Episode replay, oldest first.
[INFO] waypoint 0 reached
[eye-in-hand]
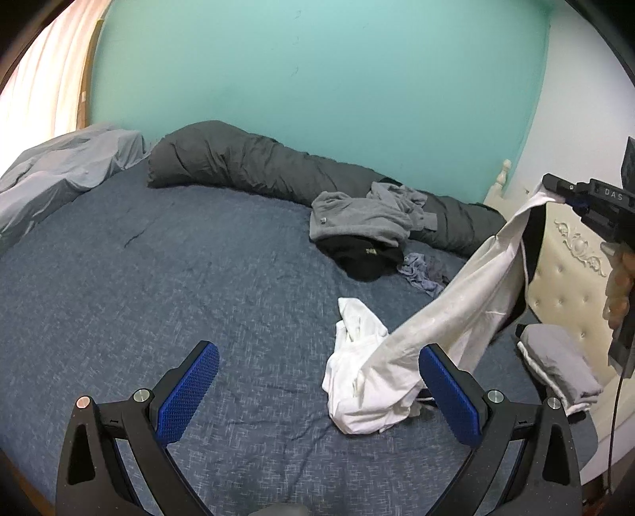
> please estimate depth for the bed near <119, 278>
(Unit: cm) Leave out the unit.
38.8
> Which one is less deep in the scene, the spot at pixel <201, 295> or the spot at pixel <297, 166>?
spot at pixel <201, 295>
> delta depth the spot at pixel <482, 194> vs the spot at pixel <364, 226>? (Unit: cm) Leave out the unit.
54.7
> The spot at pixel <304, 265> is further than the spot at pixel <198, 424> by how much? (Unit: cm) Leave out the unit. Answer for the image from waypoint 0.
37.8
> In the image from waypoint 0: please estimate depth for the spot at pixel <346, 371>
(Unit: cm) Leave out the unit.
38.4
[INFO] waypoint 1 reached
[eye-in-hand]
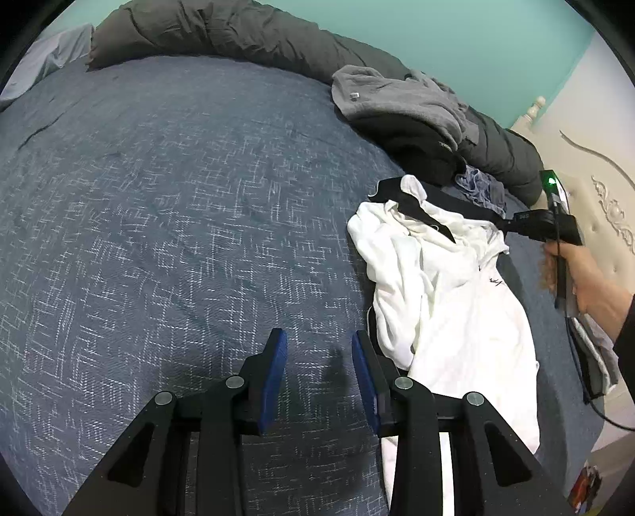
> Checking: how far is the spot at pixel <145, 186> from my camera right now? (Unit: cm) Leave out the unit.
15.2
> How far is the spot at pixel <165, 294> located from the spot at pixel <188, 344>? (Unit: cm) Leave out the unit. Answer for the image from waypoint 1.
3.3
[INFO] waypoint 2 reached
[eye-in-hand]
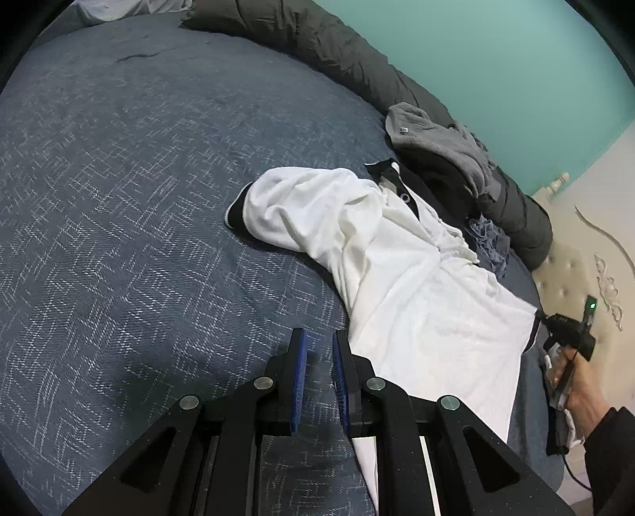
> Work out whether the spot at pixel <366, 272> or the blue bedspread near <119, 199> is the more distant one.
spot at pixel <366, 272>
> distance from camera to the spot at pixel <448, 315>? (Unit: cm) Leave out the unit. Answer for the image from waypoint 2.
26.5
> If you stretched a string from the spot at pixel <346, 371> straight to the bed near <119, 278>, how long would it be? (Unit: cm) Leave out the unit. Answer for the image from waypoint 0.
48.9
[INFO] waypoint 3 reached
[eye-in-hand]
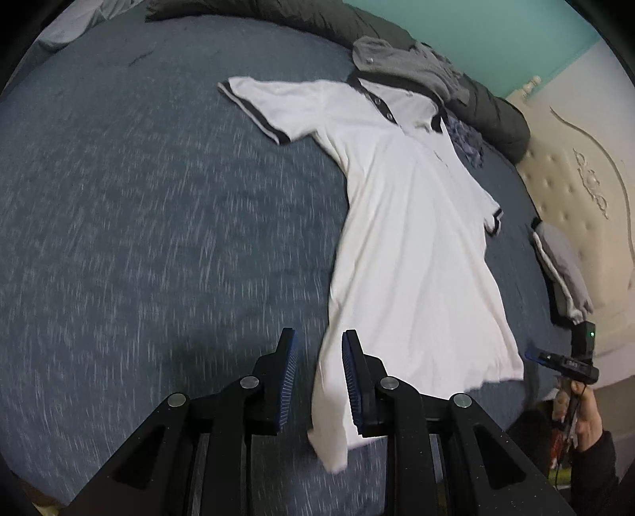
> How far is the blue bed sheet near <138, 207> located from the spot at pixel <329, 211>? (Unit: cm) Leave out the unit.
20.1
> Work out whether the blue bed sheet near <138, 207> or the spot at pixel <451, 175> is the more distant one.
spot at pixel <451, 175>
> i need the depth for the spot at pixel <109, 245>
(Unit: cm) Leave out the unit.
15.1
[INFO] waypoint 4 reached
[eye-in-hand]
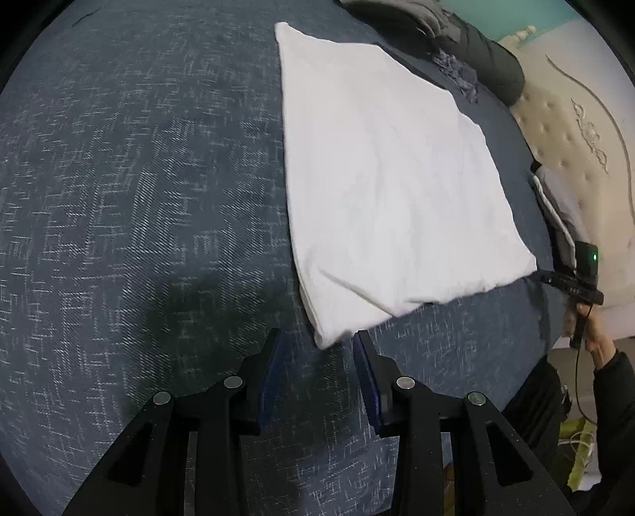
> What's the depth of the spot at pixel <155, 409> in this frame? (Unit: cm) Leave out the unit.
5.9
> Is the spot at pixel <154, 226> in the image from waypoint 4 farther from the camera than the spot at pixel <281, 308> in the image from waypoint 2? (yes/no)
No
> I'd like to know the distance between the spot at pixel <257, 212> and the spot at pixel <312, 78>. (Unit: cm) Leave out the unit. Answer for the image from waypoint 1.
53.7
